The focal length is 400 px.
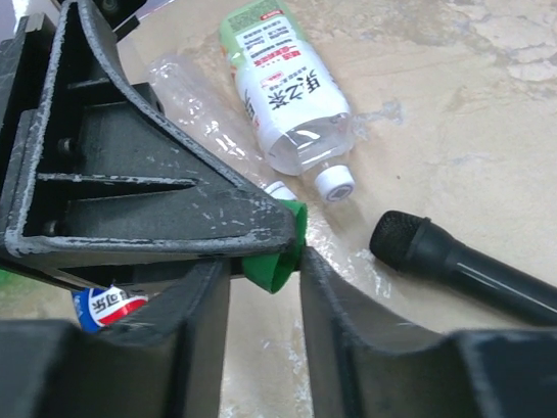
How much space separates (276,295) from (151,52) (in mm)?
372

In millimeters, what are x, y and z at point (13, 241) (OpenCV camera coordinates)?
(-74, 9, 110)

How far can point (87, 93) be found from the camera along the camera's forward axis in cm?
13.9

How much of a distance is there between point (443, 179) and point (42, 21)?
0.32m

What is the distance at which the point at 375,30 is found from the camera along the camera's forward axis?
1.493 feet

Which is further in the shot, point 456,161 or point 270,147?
point 456,161

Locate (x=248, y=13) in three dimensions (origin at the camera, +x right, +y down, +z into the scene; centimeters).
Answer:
(-2.9, -19.3, 39.3)

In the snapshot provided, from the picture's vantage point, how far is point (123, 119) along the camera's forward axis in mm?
141

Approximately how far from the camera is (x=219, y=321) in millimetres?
99

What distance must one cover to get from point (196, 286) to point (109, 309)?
0.809 ft

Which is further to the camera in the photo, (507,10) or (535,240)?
(507,10)

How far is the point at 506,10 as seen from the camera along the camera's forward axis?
427 millimetres

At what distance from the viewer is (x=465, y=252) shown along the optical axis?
28.9cm

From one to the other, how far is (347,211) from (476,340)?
0.33m

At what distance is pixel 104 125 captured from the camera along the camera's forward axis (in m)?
0.14

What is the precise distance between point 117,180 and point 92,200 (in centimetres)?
1.4

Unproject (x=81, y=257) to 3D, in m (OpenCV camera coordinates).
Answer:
(-0.058, 0.014, 0.117)

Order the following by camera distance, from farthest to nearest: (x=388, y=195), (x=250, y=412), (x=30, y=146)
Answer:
(x=388, y=195)
(x=250, y=412)
(x=30, y=146)

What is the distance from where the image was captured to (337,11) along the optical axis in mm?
481

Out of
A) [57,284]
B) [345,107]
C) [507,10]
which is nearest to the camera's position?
[57,284]

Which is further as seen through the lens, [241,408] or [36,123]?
[241,408]

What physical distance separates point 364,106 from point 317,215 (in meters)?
0.13

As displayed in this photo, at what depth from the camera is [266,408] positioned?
0.31 m
